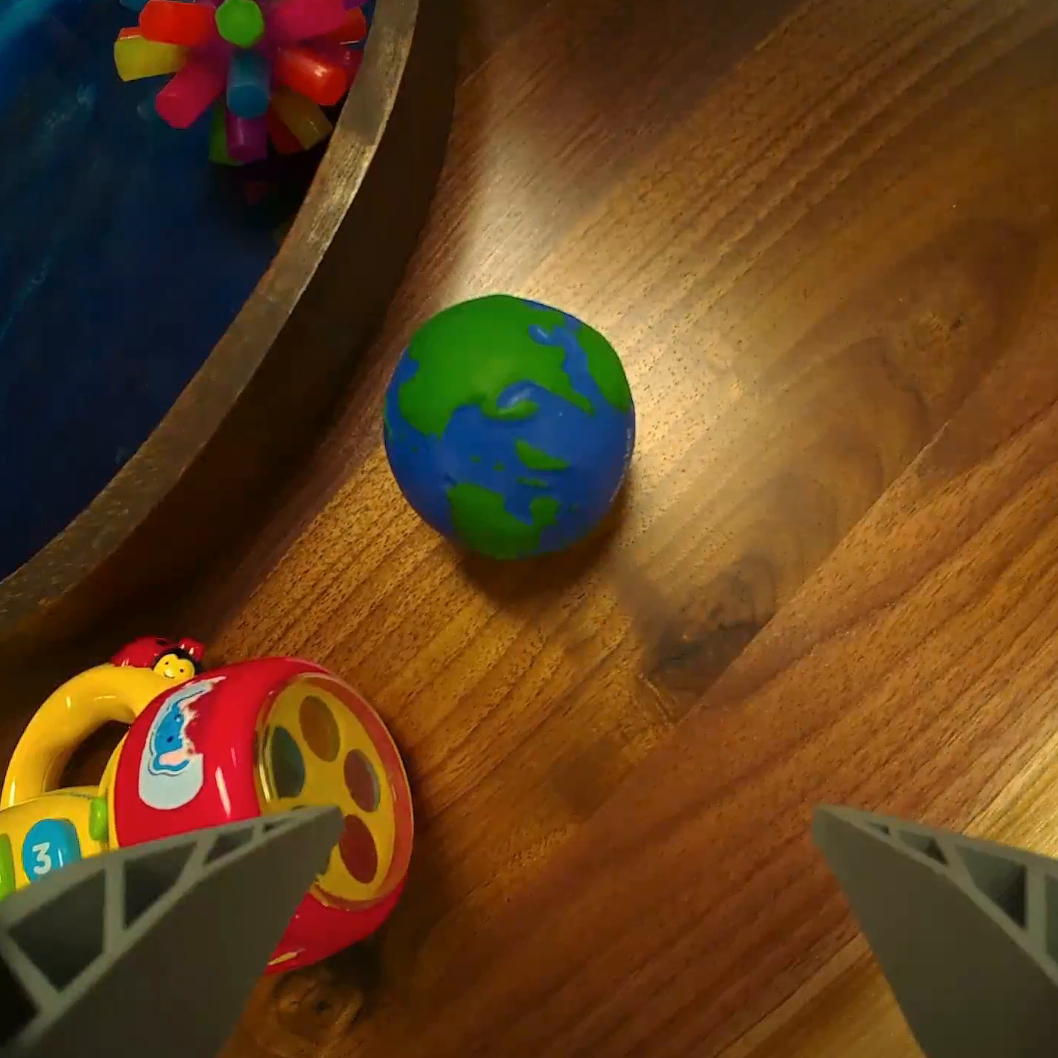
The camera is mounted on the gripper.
Grasp planning: width of the globe ball in cm?
Answer: 6.0
The red-yellow flashlight toy is how far from the camera in cm?
Answer: 14.7
At what distance from the camera does the globe ball appear in cm?
Answer: 15.5
